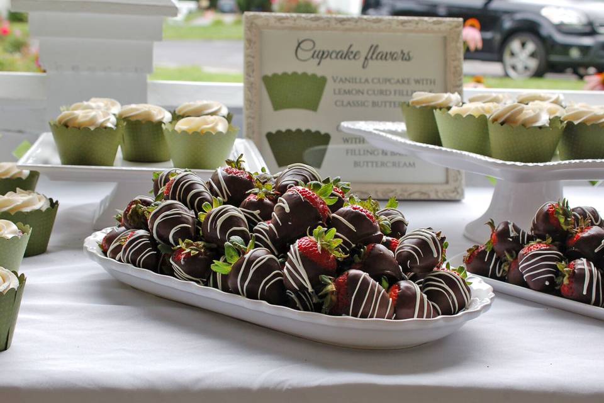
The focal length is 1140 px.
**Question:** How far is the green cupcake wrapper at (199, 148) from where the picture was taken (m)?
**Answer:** 1.31

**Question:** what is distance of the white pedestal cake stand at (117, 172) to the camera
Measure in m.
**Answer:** 1.27

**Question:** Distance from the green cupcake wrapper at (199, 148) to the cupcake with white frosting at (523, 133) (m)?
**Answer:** 0.37

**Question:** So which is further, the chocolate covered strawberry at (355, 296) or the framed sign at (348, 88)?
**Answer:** framed sign

